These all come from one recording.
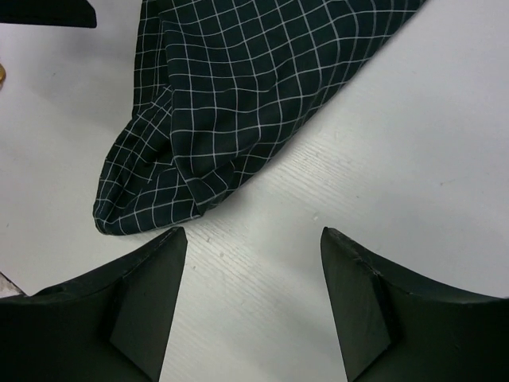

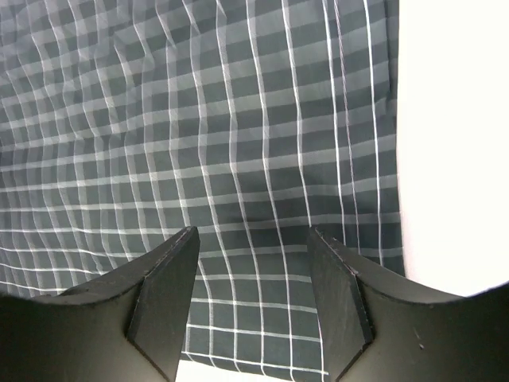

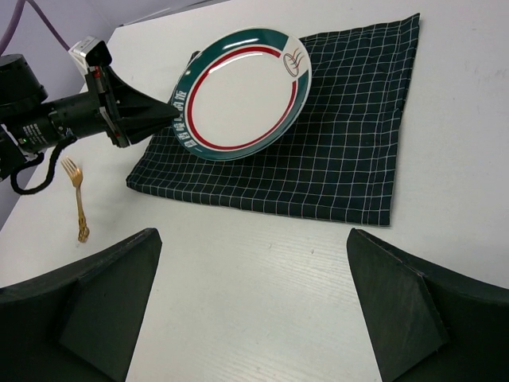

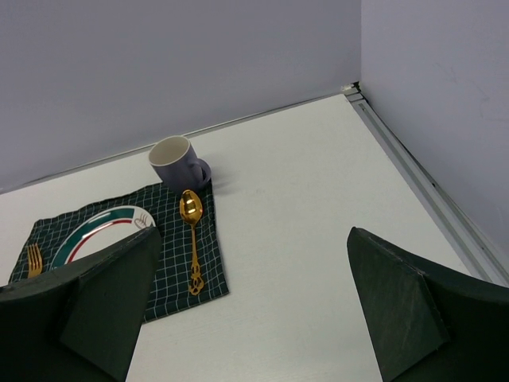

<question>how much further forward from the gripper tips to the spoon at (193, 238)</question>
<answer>20.7 cm</answer>
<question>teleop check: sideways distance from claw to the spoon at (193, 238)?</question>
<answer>10.2 cm to the left</answer>
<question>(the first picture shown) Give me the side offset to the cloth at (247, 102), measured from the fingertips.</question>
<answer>0.5 cm to the left</answer>
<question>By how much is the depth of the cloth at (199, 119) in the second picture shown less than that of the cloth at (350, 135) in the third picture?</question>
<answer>20.7 cm</answer>
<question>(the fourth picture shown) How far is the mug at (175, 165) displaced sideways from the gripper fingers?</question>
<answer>13.0 cm to the left</answer>
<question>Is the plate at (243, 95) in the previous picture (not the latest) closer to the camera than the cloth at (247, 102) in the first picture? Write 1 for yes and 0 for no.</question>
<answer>0</answer>
